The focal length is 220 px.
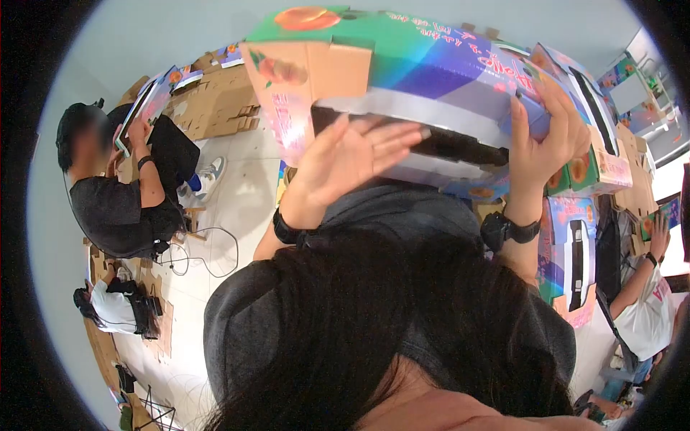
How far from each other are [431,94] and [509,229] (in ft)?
0.707

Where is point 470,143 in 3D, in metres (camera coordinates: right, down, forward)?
(0.144, -0.093, 0.258)

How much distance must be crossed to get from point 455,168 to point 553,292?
1.505 feet

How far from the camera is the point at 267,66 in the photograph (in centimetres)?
16.3

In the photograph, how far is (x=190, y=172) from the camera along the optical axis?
0.851m

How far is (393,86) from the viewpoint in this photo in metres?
0.184

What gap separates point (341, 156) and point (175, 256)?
50.97 inches

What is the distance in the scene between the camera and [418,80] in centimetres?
16.9

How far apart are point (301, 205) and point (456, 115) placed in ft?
0.688

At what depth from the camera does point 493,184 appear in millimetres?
319

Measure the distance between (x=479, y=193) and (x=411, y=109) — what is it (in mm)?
215

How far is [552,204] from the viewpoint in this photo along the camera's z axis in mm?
419

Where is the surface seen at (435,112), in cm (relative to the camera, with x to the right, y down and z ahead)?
(7.8, -10.8, 20.9)

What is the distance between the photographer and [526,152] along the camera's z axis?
17.8 cm

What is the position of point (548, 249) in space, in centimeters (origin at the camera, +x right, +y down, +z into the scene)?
(49.3, 9.6, 42.3)

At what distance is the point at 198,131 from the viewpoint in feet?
3.499

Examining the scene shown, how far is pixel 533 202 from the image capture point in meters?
0.225
